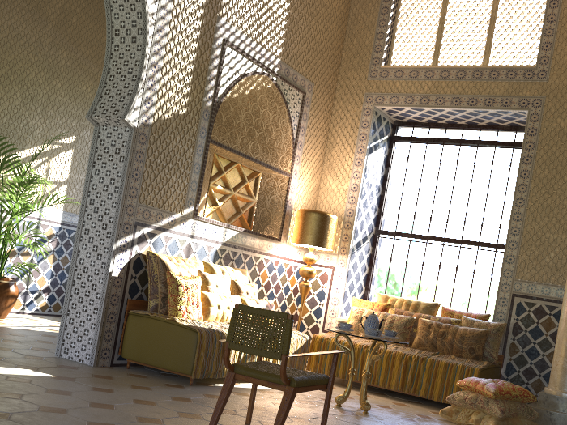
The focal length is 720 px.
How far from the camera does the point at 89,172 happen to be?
9674 mm

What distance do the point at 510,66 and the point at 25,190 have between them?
8.93m

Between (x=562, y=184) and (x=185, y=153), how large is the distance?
19.5ft

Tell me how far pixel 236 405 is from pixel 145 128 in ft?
12.6

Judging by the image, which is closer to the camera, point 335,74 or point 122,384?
point 122,384

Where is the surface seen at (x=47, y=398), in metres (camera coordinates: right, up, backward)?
(-2.24, -1.77, -6.77)

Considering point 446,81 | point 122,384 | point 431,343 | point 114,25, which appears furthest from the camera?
point 446,81

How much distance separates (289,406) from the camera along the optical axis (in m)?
6.16

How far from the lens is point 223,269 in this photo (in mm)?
10967

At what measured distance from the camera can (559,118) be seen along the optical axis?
457 inches

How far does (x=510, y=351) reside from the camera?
11307 millimetres

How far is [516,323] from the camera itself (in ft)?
37.2

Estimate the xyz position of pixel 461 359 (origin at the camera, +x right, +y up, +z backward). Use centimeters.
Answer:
(274, -226, -1076)

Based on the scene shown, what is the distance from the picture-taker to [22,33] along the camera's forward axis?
45.9 feet

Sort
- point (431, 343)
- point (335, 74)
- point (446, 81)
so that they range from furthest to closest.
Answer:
1. point (335, 74)
2. point (446, 81)
3. point (431, 343)

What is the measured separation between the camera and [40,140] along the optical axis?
1447cm

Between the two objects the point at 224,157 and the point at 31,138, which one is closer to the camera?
the point at 224,157

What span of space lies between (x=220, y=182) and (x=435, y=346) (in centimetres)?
431

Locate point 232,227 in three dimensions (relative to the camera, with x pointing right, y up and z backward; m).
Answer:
(-0.80, -0.24, -11.41)

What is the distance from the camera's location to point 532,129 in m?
11.8

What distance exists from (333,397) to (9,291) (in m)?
6.17

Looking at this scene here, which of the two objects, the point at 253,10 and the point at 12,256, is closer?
the point at 253,10

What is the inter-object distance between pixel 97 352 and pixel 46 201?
6356 mm
